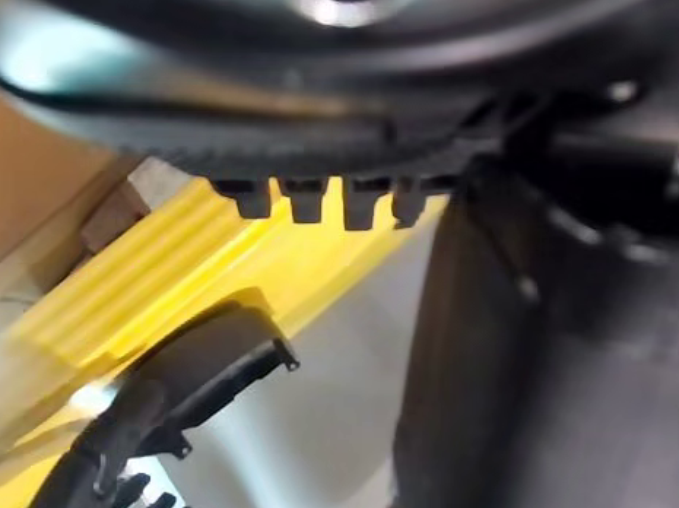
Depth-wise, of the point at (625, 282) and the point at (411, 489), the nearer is the point at (625, 282).
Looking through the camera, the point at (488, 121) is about 5 cm away.
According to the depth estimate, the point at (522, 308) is 5 cm from the camera.
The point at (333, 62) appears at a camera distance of 4 cm.
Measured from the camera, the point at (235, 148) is 6 cm away.
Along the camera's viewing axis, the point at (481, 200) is 6 cm out.
